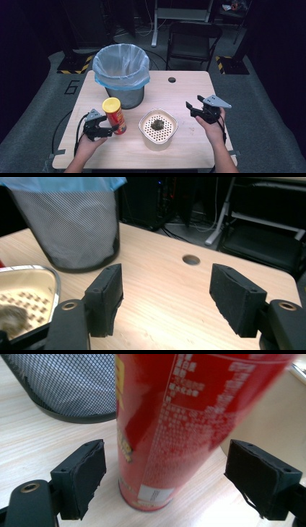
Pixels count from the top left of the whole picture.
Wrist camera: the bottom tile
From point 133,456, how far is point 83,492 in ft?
0.13

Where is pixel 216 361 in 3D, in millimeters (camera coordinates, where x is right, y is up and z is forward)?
(20, 25, 49)

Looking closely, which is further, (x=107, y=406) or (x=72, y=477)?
(x=107, y=406)

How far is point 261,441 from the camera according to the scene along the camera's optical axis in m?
0.17

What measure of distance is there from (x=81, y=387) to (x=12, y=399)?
137 mm

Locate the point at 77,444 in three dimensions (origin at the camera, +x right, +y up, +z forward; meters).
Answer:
(-0.100, -0.005, 0.207)

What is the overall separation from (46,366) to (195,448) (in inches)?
6.94

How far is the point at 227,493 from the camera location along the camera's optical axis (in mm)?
197

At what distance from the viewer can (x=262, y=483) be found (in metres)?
0.07

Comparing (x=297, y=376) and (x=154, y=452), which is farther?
(x=297, y=376)

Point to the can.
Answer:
(173,426)

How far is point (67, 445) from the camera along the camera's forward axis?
0.666 ft

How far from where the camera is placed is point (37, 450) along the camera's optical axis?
19.2 centimetres

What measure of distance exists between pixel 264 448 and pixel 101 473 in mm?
179

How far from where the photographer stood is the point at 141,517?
0.17m

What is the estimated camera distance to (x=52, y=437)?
0.21 metres

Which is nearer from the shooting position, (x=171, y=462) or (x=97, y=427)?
(x=171, y=462)

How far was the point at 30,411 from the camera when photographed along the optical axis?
8.91 inches
